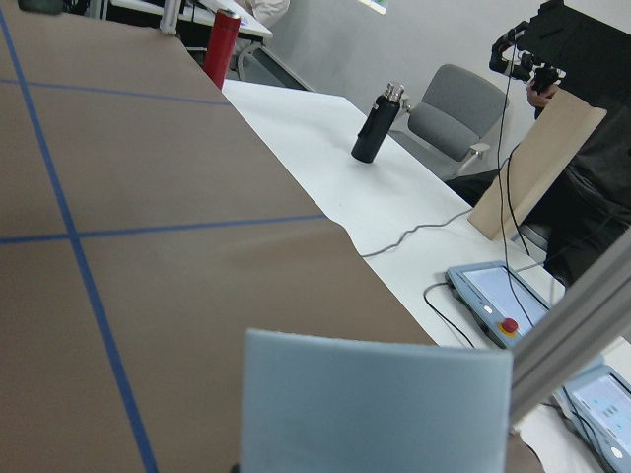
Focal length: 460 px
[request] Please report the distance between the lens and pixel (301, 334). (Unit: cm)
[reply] 56.0
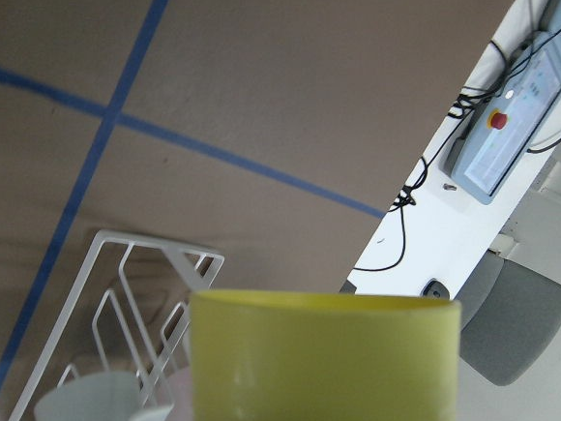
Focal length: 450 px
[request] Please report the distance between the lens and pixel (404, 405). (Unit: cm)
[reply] 11.1
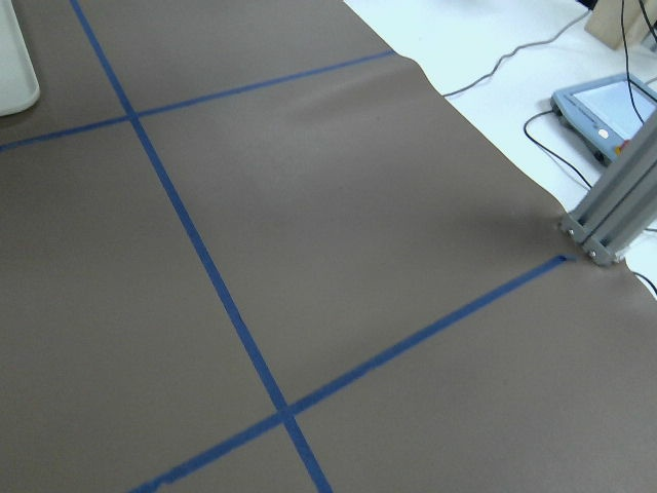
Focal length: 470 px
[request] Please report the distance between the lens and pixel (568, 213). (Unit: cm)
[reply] 53.2
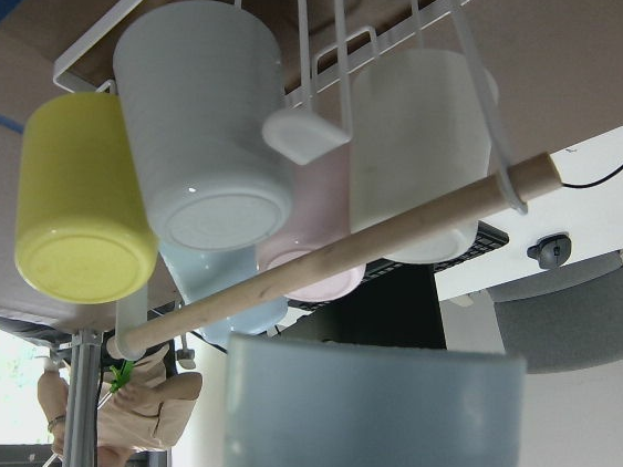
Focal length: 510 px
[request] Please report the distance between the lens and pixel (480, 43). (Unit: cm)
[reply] 34.8
